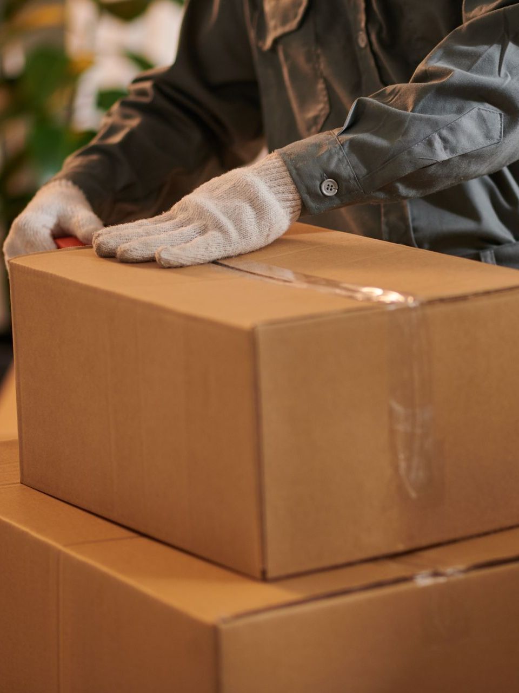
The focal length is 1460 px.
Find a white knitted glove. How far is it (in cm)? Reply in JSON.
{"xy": [212, 219], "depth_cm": 145.7}
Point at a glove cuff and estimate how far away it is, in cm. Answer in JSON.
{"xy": [279, 183], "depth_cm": 148.6}
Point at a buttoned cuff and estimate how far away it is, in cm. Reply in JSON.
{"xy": [321, 172], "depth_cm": 148.6}
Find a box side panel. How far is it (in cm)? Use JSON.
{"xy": [140, 416], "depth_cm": 133.1}
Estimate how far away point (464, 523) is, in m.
1.334
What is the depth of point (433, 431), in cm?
129.9
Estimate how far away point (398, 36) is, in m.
1.734
